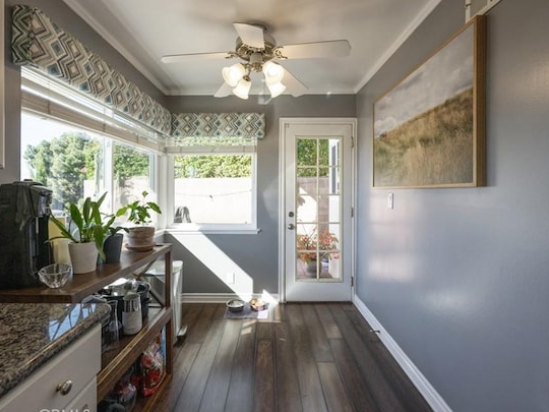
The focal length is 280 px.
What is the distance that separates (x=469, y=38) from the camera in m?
1.34

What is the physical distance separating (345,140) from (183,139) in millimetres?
1762

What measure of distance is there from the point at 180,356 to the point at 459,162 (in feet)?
7.18

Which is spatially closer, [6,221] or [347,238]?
[6,221]

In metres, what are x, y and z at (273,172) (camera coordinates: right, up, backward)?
(-0.01, 0.37, -3.08)

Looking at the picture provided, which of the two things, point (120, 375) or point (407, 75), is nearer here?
point (120, 375)

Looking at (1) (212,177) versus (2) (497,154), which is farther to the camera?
(1) (212,177)

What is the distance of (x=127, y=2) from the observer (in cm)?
163

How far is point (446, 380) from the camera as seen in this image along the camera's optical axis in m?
1.54

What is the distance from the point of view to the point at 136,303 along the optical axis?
4.84 ft

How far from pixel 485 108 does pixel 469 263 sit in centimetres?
72

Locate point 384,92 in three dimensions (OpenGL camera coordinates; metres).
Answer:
(0.88, 0.92, -2.32)

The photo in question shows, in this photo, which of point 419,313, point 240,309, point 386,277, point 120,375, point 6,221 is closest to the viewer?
point 6,221

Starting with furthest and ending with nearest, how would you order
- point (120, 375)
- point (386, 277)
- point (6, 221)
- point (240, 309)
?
point (240, 309)
point (386, 277)
point (120, 375)
point (6, 221)

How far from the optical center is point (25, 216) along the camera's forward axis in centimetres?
99

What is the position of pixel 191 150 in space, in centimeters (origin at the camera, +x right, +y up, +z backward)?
(-93, 62, -310)

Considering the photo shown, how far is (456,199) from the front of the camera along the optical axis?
147 centimetres

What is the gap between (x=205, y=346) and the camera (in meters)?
2.21

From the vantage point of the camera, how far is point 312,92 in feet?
9.99

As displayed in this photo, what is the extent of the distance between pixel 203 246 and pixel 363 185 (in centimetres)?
181

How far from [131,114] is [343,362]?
2438 millimetres

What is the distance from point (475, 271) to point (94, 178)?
7.70ft

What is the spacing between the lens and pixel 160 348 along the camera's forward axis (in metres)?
1.75
